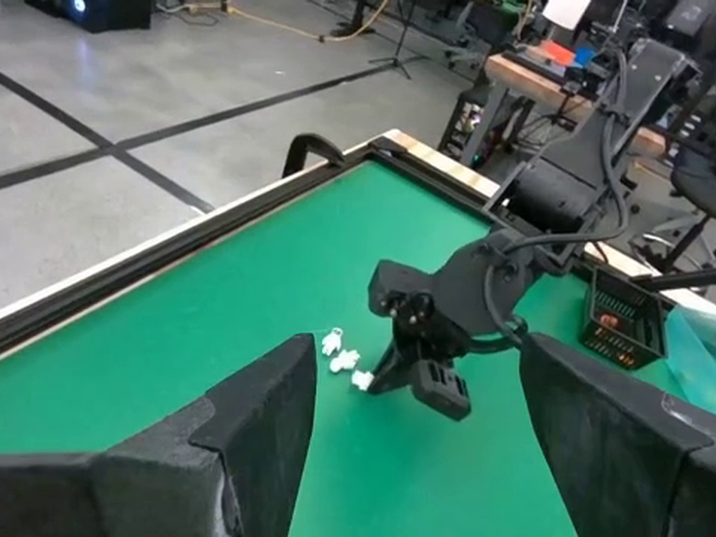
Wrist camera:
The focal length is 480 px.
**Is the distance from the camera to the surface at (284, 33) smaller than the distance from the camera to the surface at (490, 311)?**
Nope.

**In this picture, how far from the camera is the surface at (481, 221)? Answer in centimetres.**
Close to 85.0cm.

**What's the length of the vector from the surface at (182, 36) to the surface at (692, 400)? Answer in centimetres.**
Roughly 352.0cm.

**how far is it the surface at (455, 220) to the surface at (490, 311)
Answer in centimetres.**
About 49.7cm apart.

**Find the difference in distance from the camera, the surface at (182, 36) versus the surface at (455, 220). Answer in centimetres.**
Just about 239.8cm.

